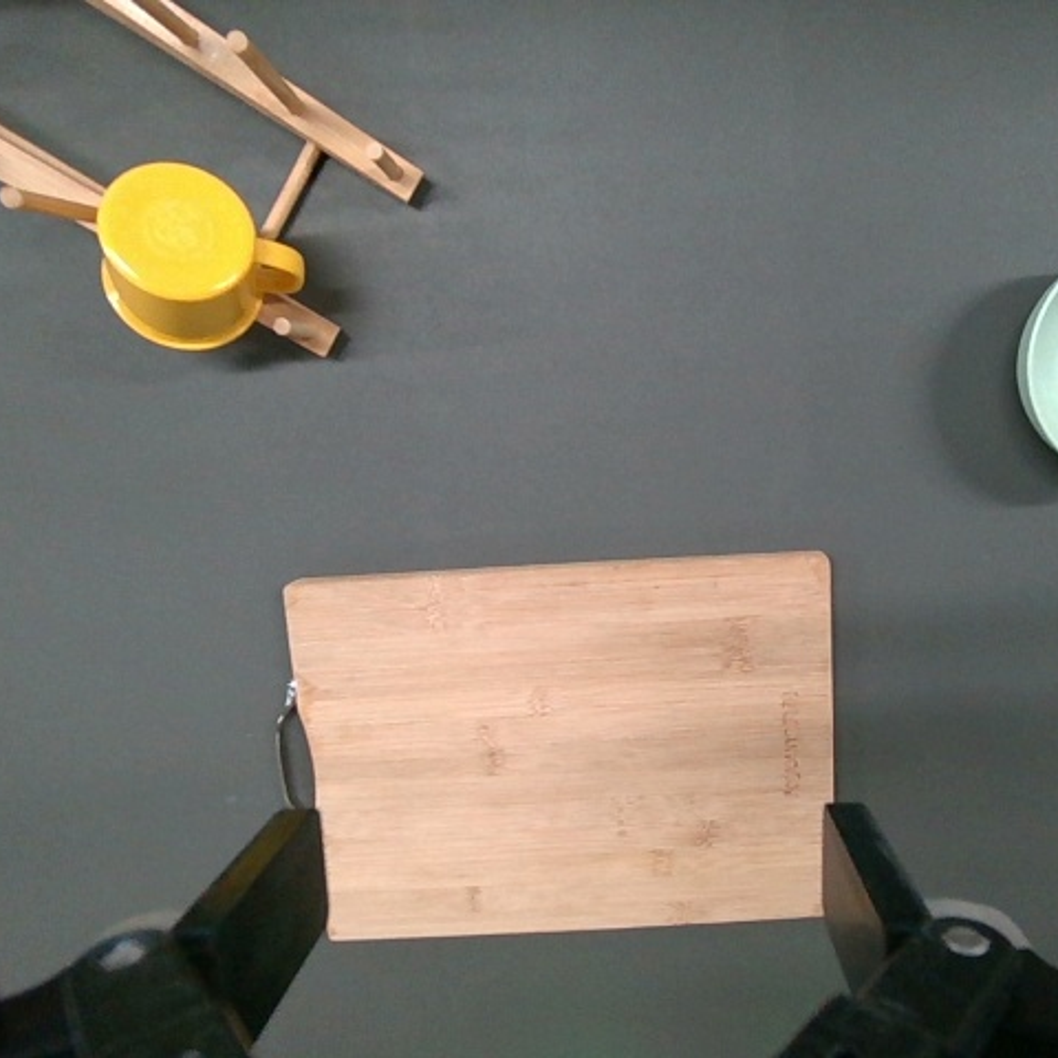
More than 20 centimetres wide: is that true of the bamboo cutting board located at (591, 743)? Yes.
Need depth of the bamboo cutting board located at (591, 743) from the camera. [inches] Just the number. 21.0
